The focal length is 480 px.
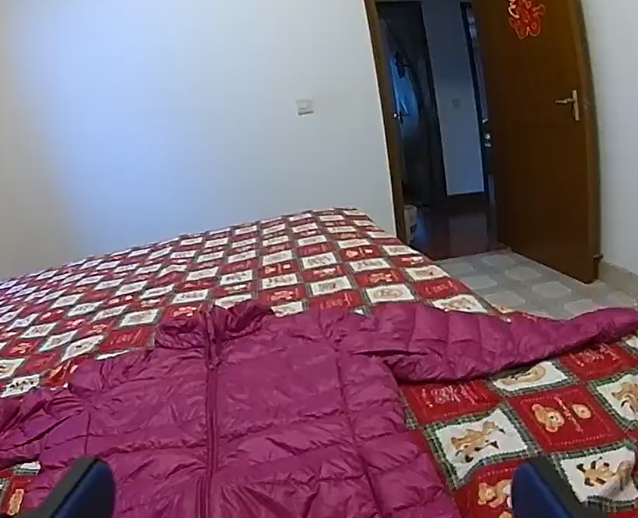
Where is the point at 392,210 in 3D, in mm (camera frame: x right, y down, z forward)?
(431, -295, 2800)

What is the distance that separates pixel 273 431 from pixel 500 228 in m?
2.992

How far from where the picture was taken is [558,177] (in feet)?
7.822

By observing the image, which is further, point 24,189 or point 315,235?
point 24,189

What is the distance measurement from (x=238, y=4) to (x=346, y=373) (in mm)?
2449

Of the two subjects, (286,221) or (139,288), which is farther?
(286,221)

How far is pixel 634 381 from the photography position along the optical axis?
438mm

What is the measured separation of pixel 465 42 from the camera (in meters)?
4.187

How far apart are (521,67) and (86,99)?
242.8 cm

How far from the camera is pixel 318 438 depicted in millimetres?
446

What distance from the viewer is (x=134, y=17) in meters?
2.255

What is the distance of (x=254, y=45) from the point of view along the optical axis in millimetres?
2443

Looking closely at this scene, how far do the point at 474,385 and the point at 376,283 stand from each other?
1.341 feet

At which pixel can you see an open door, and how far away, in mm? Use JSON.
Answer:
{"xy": [534, 99], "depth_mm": 2419}

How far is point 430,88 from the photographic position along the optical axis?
167.75 inches

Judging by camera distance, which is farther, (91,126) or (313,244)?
(91,126)

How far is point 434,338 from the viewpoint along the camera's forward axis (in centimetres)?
60.7

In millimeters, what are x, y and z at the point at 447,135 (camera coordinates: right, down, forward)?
(1244, -1224, 4420)
